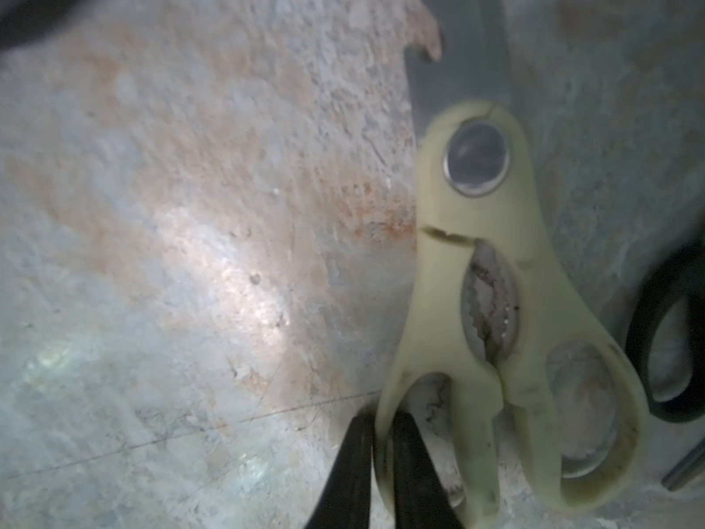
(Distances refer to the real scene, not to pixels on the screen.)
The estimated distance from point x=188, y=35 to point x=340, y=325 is 7 cm.
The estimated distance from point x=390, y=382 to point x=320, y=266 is 4 cm.
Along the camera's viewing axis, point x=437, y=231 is 7 cm out.
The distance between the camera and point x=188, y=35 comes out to 7 cm.
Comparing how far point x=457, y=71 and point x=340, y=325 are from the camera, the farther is point x=340, y=325.
